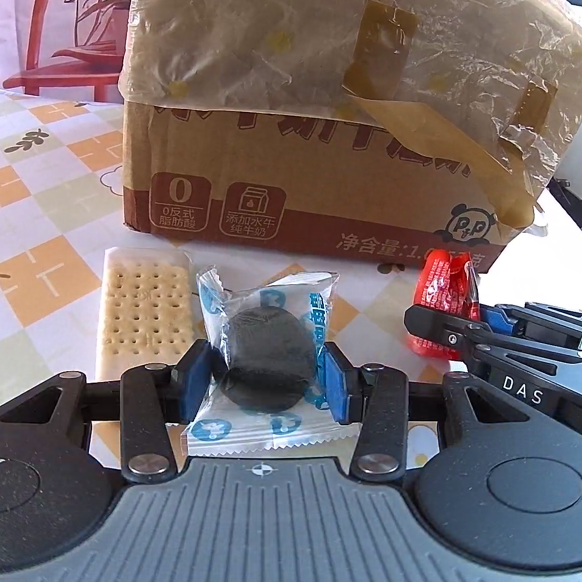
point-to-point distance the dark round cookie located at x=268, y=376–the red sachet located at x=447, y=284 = 5.1 inches
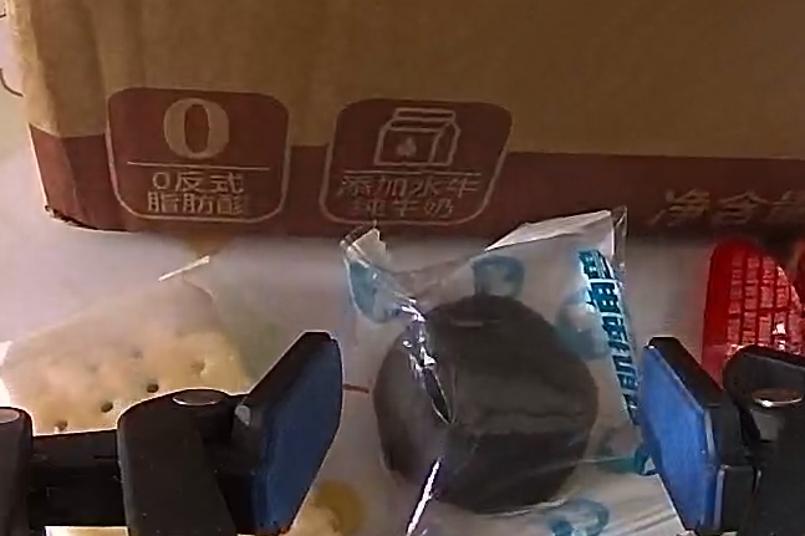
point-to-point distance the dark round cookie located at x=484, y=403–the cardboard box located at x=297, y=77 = 2.8 inches
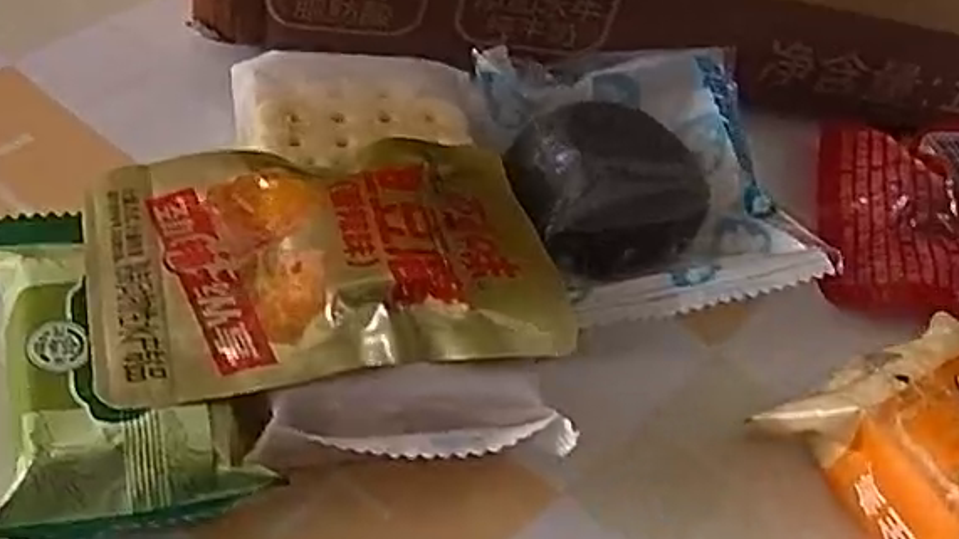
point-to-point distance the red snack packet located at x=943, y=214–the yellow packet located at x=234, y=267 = 6.8 inches
